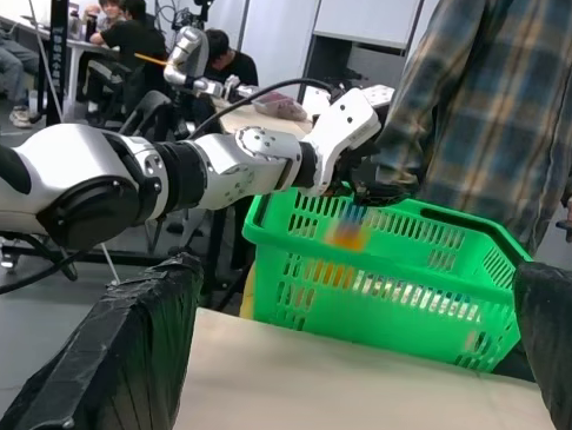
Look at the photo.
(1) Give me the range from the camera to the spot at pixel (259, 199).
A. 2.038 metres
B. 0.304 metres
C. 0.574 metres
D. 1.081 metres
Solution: C
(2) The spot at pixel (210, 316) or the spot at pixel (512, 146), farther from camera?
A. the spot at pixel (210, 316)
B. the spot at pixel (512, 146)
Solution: B
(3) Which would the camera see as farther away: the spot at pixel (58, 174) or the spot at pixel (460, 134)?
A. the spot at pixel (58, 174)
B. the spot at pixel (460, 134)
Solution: B
